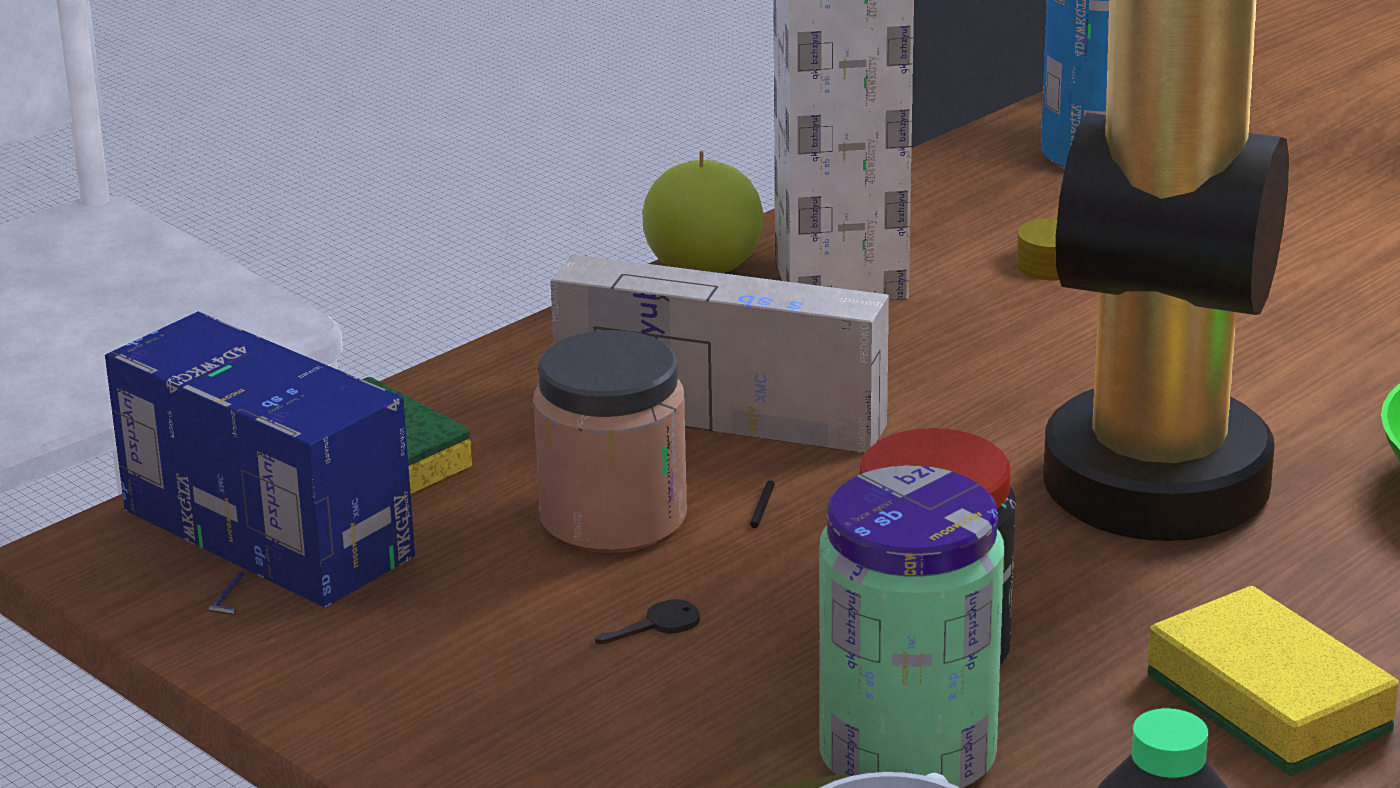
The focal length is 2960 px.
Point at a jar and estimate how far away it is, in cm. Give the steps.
Pixel: (910, 625)
Endpoints: (820, 622), (1000, 629)
Apparent span = √((1000 - 820)² + (629 - 622)²) = 180 px
Physical span ≈ 8.1 cm
Depth = focal length × physical span / apparent span = 2960 × 8.1 / 180 = 133.2 cm
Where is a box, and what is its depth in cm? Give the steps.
Pixel: (746, 346)
Endpoints: (708, 430), (728, 274)
Apparent span = √((728 - 708)² + (430 - 274)²) = 157 px
Physical span ≈ 8.9 cm
Depth = focal length × physical span / apparent span = 2960 × 8.9 / 157 = 167.8 cm
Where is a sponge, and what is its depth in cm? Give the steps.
Pixel: (1272, 679)
Endpoints: (1172, 617), (1366, 742)
Apparent span = √((1366 - 1172)² + (742 - 617)²) = 231 px
Physical span ≈ 11.0 cm
Depth = focal length × physical span / apparent span = 2960 × 11.0 / 231 = 141.0 cm
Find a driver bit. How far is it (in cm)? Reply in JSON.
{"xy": [762, 504], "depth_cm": 159.1}
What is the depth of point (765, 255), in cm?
187.3
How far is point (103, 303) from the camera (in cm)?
266.2
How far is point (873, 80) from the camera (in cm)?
174.3
